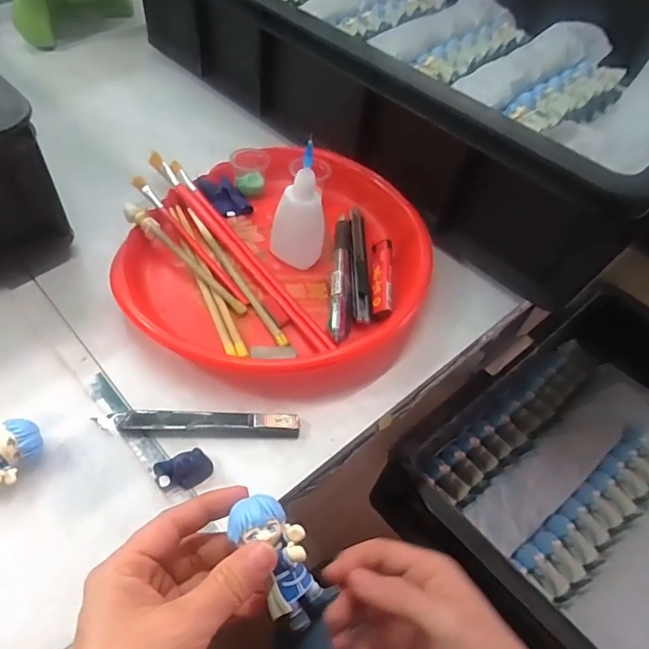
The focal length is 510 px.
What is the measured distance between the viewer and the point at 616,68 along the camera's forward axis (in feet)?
2.085

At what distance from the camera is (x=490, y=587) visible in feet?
1.476

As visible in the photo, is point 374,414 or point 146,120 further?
point 146,120

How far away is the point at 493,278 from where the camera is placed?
45.6 cm

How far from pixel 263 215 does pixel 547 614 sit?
1.373 feet

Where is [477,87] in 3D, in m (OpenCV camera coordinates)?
(0.158, -0.247, 0.573)

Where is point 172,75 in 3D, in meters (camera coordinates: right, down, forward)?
(-0.182, -0.292, 0.604)

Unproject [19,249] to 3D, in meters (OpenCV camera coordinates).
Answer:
(-0.251, -0.062, 0.398)

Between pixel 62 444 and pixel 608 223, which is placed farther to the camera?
pixel 608 223

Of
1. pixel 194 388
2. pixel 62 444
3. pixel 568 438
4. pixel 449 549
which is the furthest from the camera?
pixel 568 438

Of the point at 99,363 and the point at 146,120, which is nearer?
the point at 99,363

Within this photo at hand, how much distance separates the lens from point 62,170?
1.582 ft

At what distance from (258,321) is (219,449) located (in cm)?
10.9

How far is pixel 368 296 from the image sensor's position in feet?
1.367

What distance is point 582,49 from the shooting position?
65.1cm

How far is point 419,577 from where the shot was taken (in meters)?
0.289

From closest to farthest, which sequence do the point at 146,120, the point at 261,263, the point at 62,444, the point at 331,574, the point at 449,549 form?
the point at 331,574
the point at 62,444
the point at 261,263
the point at 449,549
the point at 146,120

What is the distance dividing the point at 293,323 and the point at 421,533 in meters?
0.261

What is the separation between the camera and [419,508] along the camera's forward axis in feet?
1.605

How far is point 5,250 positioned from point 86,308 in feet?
0.267

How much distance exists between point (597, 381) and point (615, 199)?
43.1 cm

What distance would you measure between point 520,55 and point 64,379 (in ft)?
1.984

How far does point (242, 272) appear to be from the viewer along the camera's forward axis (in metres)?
0.422
